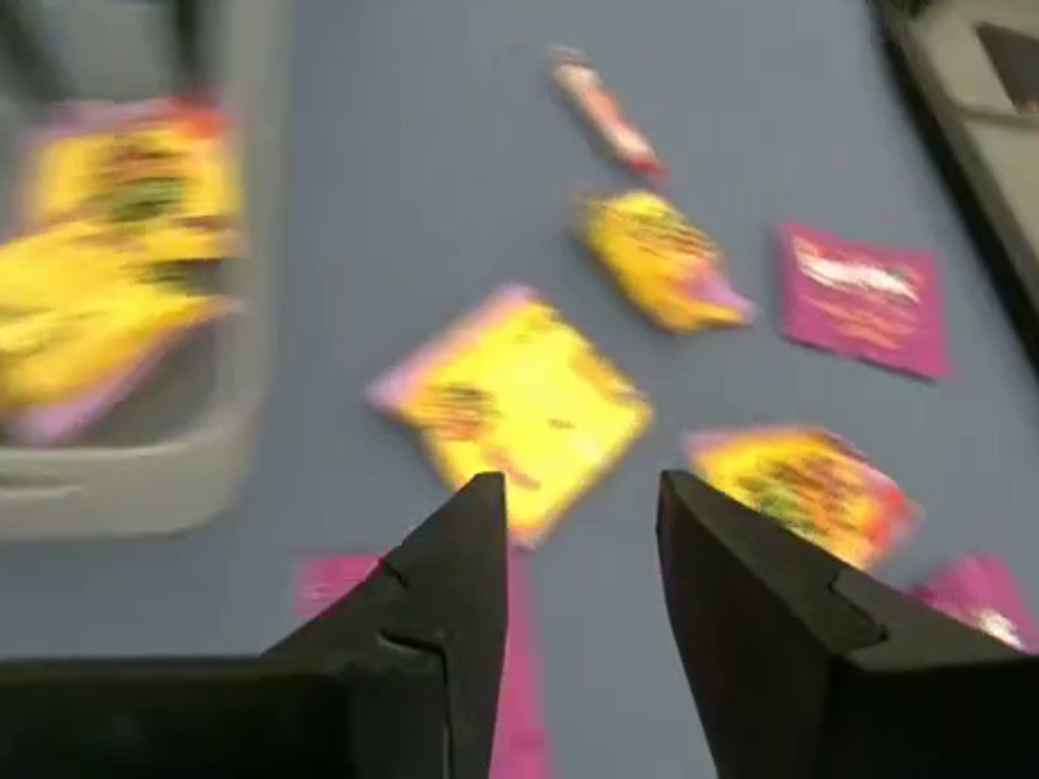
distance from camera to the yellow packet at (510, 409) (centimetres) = 27
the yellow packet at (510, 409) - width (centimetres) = 8
